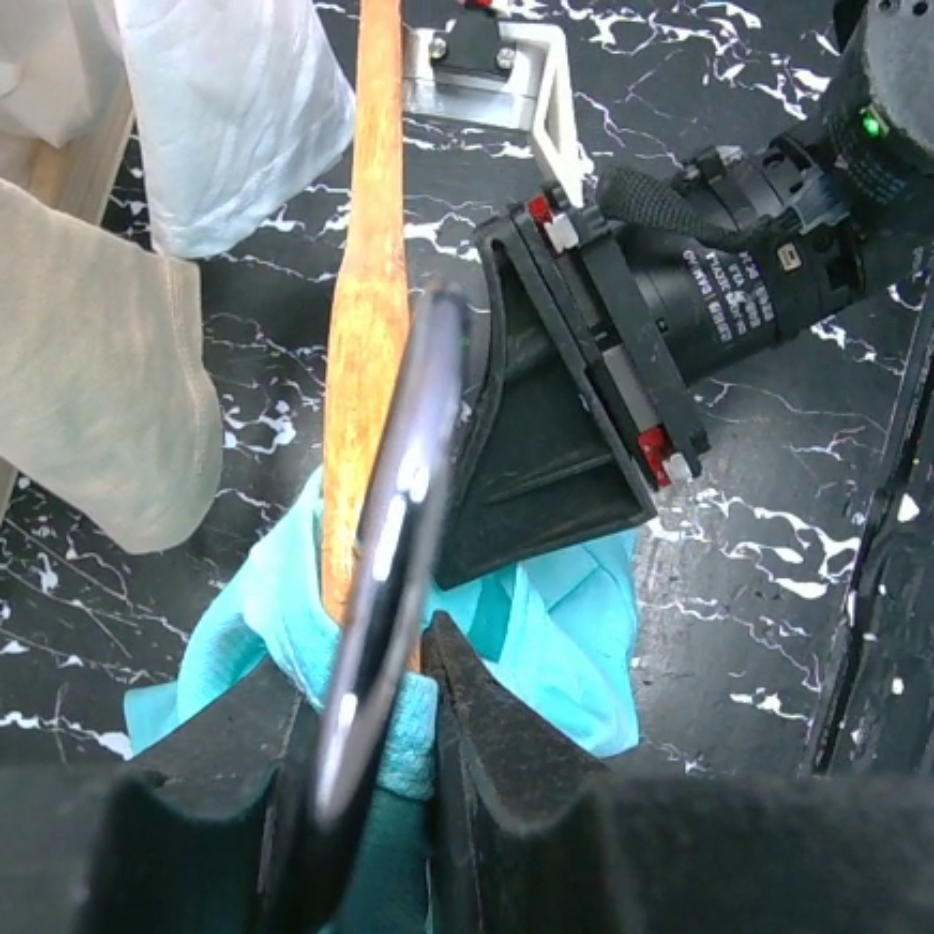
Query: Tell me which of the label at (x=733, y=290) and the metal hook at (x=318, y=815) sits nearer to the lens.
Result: metal hook
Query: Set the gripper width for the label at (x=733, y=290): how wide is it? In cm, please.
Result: 1.7
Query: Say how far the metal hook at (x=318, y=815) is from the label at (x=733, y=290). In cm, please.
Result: 21.0
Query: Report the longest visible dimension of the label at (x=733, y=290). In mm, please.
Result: 26
